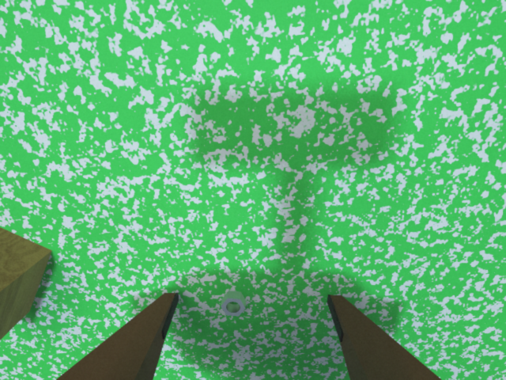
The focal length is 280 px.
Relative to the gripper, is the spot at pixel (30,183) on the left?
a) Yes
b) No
a) Yes

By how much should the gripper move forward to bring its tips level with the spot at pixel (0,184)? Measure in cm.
0.5 cm

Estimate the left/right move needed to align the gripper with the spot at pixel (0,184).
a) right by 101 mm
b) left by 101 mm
b) left by 101 mm

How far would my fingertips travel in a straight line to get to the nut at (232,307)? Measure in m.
0.013 m

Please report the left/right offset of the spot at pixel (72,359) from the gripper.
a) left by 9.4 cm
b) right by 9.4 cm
a) left by 9.4 cm

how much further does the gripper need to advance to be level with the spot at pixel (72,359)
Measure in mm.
5 mm

